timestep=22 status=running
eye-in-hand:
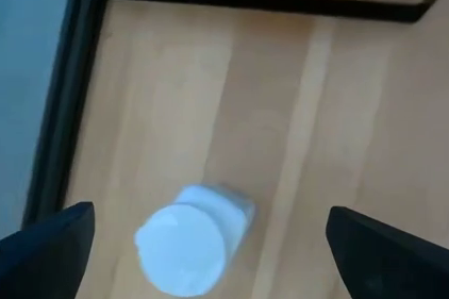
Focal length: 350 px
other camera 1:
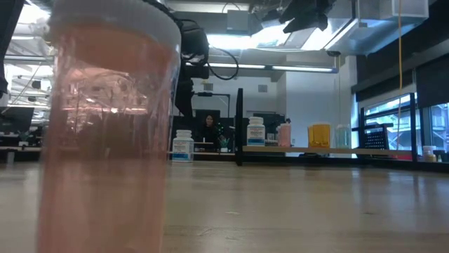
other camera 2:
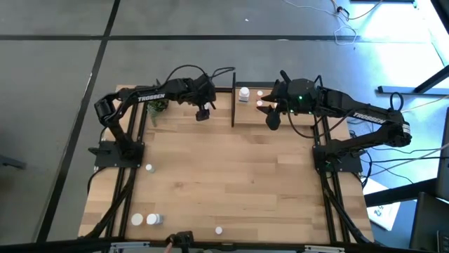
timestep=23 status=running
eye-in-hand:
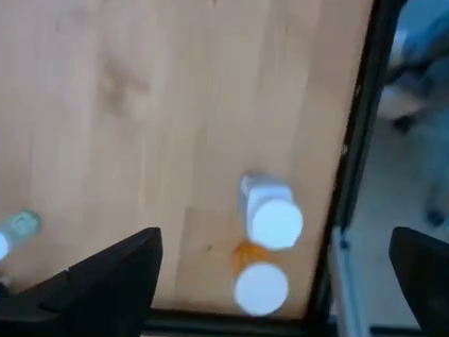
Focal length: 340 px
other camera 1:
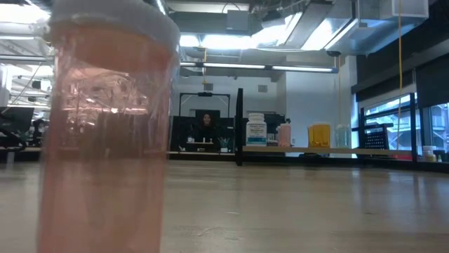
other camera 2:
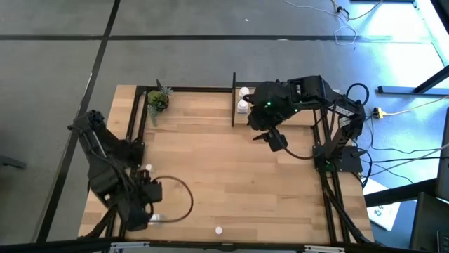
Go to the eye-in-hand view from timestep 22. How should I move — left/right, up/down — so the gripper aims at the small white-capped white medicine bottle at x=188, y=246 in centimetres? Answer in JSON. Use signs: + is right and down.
{"right_cm": -0.7, "down_cm": 2.6}

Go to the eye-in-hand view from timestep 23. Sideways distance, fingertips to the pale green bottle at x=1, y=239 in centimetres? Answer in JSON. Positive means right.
{"right_cm": -19.1}

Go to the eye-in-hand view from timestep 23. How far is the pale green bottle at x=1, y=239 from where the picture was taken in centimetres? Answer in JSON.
{"estimate_cm": 25.4}

